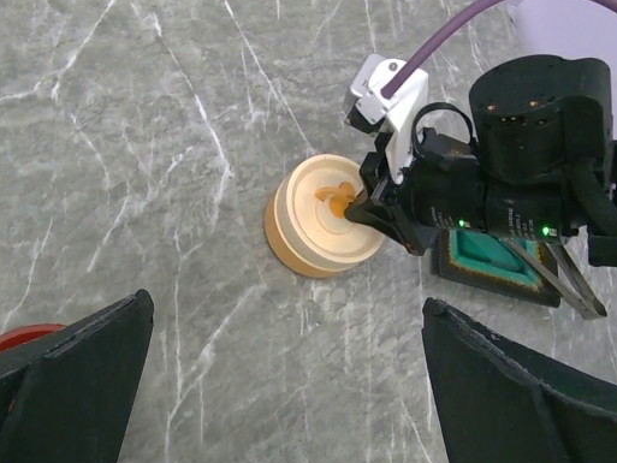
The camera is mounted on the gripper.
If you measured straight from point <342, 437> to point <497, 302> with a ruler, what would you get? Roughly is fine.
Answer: 11 inches
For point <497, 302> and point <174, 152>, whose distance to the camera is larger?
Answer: point <497, 302>
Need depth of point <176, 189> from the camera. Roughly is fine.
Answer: 19 inches
